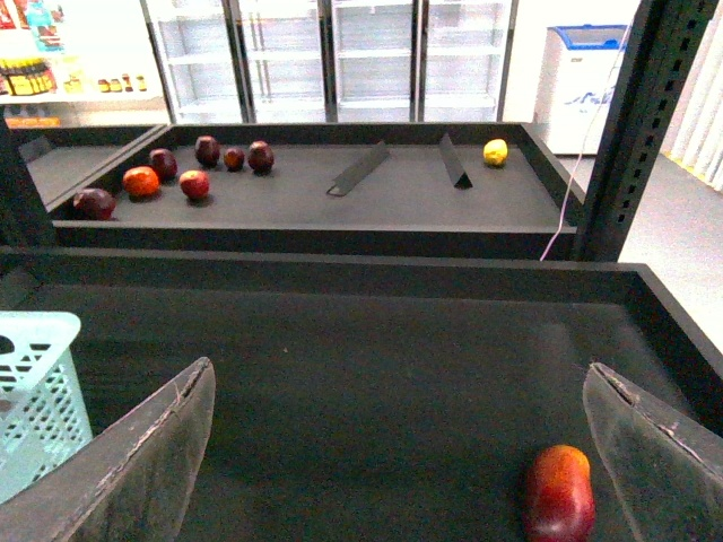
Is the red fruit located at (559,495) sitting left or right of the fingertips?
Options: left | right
right
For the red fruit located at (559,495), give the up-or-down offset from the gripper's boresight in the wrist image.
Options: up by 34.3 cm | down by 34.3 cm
down by 34.3 cm
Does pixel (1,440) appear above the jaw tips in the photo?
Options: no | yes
no
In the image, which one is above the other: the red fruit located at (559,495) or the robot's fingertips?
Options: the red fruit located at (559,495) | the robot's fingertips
the robot's fingertips
